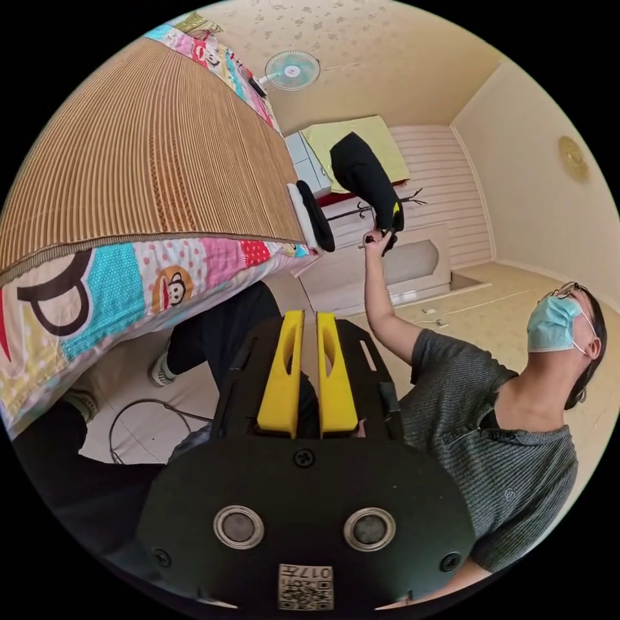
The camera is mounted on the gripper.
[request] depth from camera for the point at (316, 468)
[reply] Approx. 43 mm.
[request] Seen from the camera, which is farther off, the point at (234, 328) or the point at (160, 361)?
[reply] The point at (160, 361).
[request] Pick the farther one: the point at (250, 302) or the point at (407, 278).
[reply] The point at (407, 278).
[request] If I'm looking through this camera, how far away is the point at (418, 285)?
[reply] Approx. 2319 mm.
